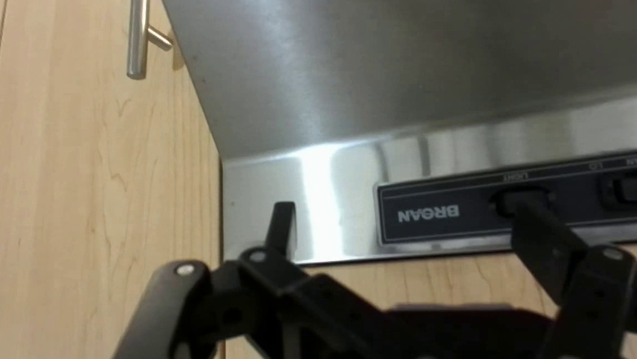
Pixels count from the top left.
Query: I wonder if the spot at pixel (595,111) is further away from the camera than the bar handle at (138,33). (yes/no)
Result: No.
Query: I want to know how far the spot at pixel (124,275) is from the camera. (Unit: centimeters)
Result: 27.8 cm.
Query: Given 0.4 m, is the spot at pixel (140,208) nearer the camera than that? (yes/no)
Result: Yes.
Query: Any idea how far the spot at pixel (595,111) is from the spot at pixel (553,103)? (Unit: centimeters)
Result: 1.8 cm.
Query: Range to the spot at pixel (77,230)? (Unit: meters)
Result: 0.306 m.
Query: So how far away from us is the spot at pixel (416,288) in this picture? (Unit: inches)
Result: 7.9 in.
